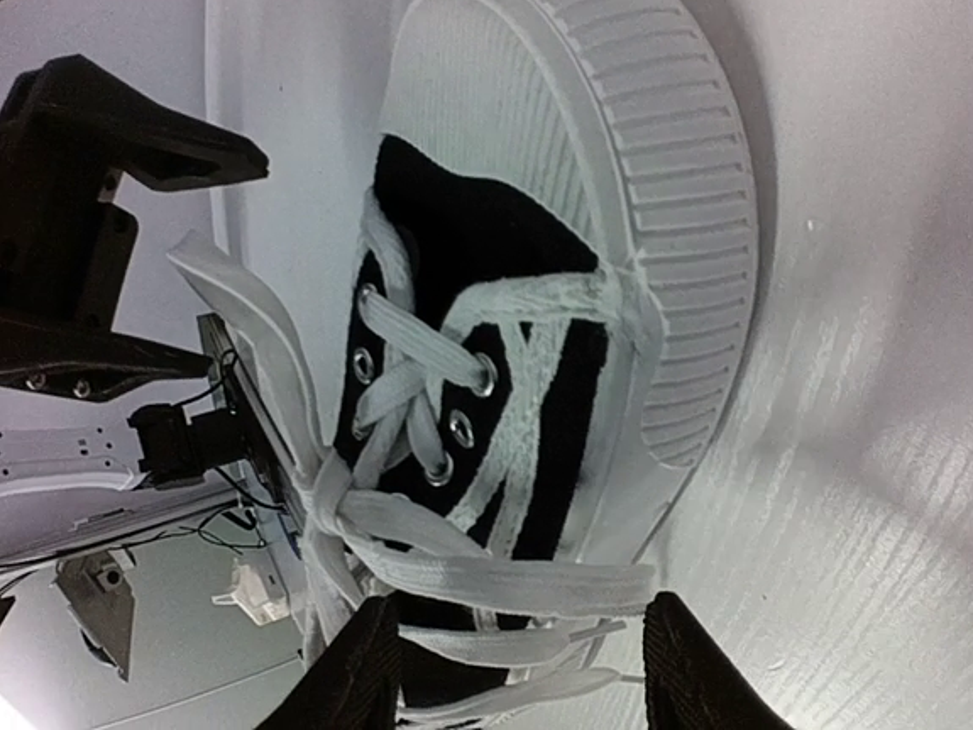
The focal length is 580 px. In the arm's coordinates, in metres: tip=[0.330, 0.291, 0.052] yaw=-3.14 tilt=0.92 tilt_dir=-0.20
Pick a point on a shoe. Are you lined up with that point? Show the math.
Shoe: at (555, 285)
Spot straight below the gripper: (566, 599)
Offset right in the image ≈ -0.011 m
Offset up in the image ≈ 0.055 m
Image right, in the arm's axes = (cos(yaw), sin(yaw)) = (cos(-3.14), sin(-3.14)) = (-1.000, -0.002)
Image up, in the arm's axes = (-sin(yaw), cos(yaw)) = (0.002, -1.000)
Move = offset right × image right + offset up × image up = -0.011 × (-1.000, -0.002) + 0.055 × (0.002, -1.000) = (0.011, -0.055) m
Target = tip + move = (0.330, 0.291) + (0.011, -0.055) = (0.341, 0.236) m
Length of the move = √(0.011² + (-0.055)²) = 0.056 m
Lined up (within 0.02 m)? 0.056 ≥ 0.02, so no
